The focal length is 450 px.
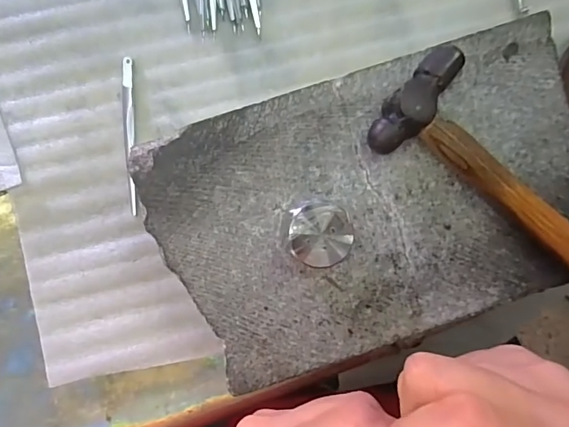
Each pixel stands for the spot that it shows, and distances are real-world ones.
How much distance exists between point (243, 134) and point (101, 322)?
0.16m

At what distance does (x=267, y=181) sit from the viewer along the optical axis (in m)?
0.25

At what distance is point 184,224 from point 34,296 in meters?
0.13

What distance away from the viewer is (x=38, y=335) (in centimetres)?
27.7

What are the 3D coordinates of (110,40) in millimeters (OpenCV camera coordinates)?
(-116, -115, 284)

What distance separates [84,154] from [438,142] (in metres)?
0.21

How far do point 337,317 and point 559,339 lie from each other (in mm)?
904

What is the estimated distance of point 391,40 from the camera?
0.32m

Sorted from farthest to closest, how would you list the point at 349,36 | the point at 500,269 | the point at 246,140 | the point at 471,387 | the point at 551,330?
the point at 551,330
the point at 349,36
the point at 500,269
the point at 246,140
the point at 471,387

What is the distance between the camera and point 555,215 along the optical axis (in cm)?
27.1

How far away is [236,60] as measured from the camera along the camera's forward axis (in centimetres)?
30.1

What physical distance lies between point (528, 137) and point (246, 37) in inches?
7.01

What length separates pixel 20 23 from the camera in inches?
10.59

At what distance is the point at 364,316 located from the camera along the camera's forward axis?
265 mm

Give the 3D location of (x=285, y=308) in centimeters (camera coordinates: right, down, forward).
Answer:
(-0.2, 5.3, 25.5)

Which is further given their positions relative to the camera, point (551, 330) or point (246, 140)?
point (551, 330)

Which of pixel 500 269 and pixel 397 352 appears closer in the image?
pixel 500 269

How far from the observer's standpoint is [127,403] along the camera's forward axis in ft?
0.96

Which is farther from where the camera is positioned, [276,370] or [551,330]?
[551,330]

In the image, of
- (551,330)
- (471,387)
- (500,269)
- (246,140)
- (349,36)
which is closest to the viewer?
(471,387)

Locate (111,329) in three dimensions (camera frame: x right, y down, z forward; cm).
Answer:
(-11.6, 7.8, 28.6)

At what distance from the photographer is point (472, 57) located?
27.3cm

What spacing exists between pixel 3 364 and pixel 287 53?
28.2 centimetres
